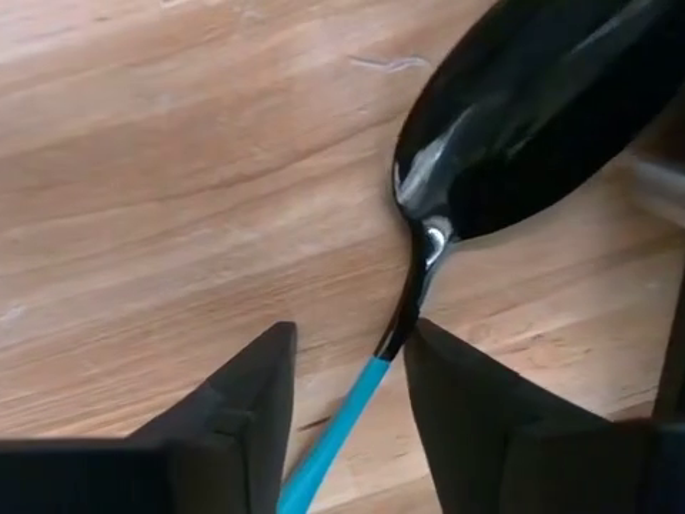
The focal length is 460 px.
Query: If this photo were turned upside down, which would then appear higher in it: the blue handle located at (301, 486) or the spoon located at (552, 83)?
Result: the blue handle
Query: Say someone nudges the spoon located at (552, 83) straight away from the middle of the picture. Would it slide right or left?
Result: right
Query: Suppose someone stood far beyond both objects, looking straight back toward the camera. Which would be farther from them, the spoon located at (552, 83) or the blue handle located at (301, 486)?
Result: the spoon
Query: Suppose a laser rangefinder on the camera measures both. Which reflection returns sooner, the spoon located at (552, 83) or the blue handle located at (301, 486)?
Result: the spoon
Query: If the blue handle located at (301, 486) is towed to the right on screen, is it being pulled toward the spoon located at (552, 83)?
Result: yes
